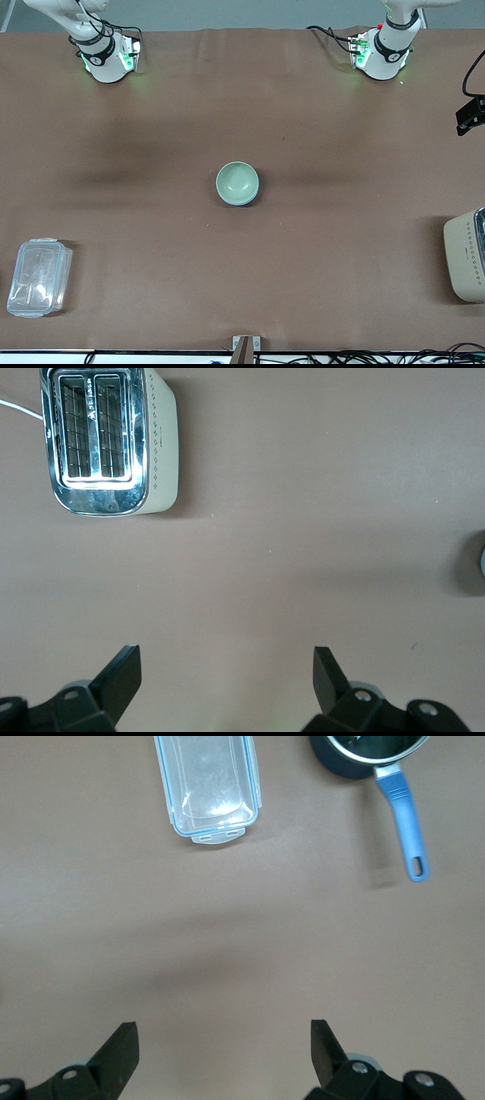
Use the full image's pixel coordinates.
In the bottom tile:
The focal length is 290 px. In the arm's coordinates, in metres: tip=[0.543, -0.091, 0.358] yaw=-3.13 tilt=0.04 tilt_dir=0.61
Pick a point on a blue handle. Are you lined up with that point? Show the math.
Blue handle: pixel (400, 808)
Spot straight below the gripper: (244, 924)
Offset right in the image: about 0.225 m
Offset up in the image: about 0.176 m
Image right, in the arm's axes = (cos(yaw), sin(yaw)) = (cos(-3.13), sin(-3.13)) = (-1.000, -0.012)
Image up, in the arm's axes = (-sin(yaw), cos(yaw)) = (0.012, -1.000)
Move = offset right * image right + offset up * image up = 0.225 * (-1.000, -0.012) + 0.176 * (0.012, -1.000) = (-0.223, -0.179) m
Goal = tip + move = (0.543, -0.091) + (-0.223, -0.179) = (0.320, -0.270) m
Distance to move = sqrt((-0.223)^2 + (-0.179)^2) = 0.286 m
Lined up (within 0.02 m)? 0.286 >= 0.02, so no
